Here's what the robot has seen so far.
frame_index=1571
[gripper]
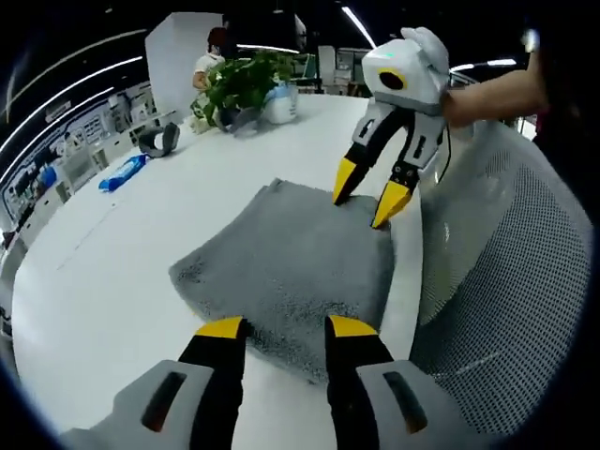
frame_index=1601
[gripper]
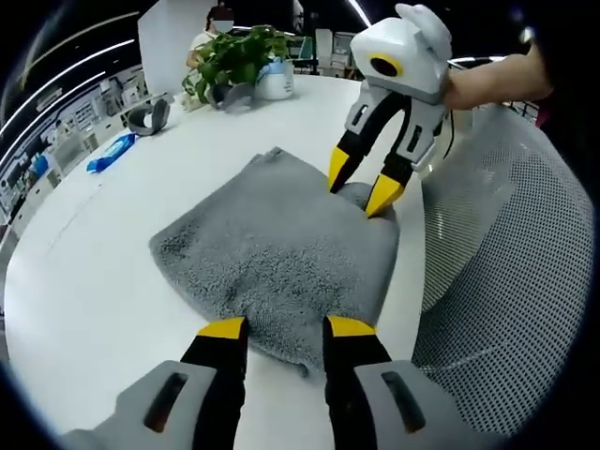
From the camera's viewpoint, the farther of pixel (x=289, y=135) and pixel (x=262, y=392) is pixel (x=289, y=135).
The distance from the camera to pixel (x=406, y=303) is 13.9 cm.
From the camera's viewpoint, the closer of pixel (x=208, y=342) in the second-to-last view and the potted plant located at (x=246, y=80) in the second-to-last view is pixel (x=208, y=342) in the second-to-last view.
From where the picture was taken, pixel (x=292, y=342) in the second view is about 11.0 cm away.
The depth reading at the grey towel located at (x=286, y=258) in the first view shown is 16.4 cm.
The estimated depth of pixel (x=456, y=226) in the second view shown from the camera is 17.4 cm.
